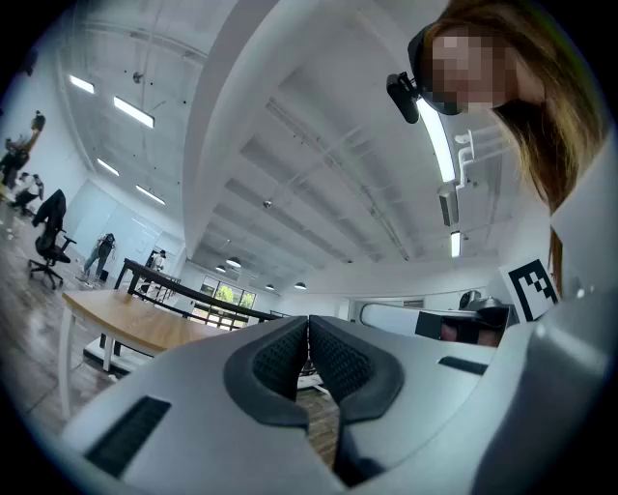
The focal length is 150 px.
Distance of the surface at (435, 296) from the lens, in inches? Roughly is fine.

Somewhere near 159 inches.

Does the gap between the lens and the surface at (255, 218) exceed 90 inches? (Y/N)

Y

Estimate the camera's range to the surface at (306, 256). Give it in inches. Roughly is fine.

270 inches from the camera.

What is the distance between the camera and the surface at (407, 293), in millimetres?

The surface at (407, 293) sits about 4643 millimetres away.

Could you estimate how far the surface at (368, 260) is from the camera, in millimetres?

6063 millimetres from the camera.

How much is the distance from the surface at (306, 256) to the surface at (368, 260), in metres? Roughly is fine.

Straight line: 2.81 metres.

